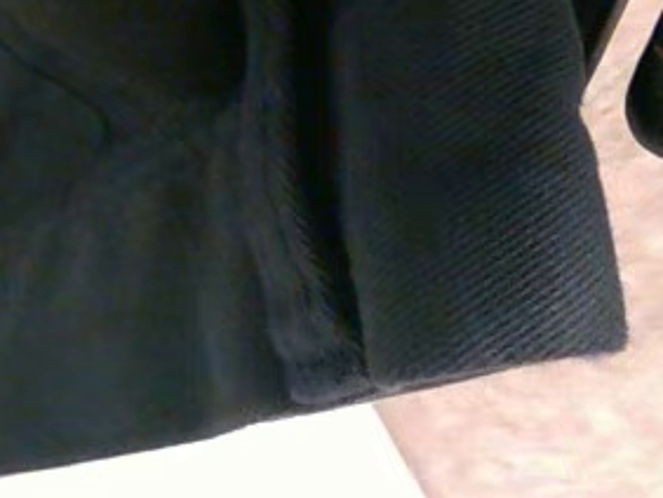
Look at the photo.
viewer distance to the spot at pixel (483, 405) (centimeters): 68
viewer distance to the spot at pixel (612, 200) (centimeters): 63
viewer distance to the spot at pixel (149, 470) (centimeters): 57
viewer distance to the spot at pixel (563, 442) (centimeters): 65
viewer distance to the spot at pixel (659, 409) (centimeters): 61
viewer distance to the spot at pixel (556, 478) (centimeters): 65
